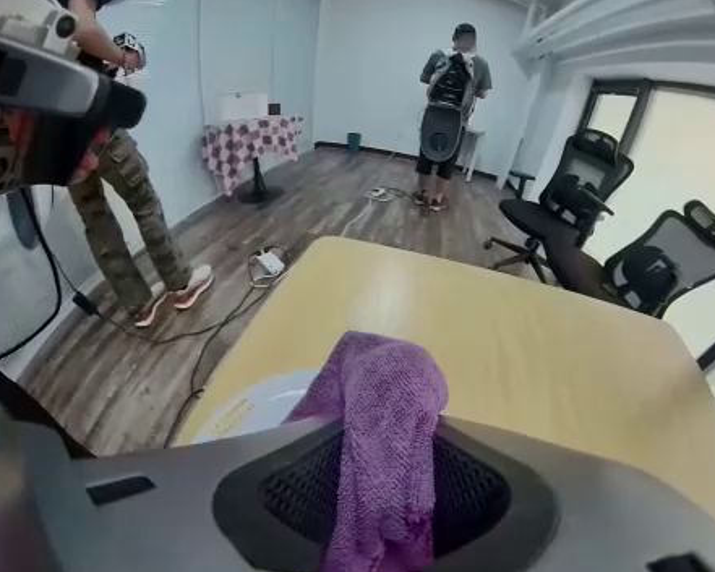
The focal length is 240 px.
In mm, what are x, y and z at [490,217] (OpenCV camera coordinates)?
(1361, -728, 2269)

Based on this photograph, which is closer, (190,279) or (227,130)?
(190,279)

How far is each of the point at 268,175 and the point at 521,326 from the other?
3.125 metres

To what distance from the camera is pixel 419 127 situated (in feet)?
11.060

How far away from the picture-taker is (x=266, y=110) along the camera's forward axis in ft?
5.704

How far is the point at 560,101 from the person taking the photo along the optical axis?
6.071ft

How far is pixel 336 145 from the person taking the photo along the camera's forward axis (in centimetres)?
390.8

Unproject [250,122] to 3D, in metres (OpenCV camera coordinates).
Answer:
(-0.790, -1.166, 1.543)

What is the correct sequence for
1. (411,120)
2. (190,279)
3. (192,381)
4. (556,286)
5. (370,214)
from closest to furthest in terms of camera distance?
(192,381), (190,279), (556,286), (370,214), (411,120)

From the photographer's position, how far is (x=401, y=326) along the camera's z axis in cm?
21.1

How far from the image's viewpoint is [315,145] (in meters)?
3.966

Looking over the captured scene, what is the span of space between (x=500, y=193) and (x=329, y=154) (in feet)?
8.584

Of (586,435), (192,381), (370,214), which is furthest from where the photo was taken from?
(370,214)

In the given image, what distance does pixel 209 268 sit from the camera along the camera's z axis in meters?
1.331

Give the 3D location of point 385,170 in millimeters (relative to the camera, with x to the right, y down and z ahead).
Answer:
(345, -1565, 3148)

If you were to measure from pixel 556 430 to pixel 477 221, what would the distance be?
240.0cm

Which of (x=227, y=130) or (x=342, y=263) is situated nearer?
(x=342, y=263)

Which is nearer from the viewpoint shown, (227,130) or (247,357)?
(247,357)

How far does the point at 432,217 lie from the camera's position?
2133 mm

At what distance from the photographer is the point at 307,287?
24.5 centimetres

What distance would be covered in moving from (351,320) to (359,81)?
168.23 inches

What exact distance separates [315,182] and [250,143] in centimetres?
106.4

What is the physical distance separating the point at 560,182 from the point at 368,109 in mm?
3160
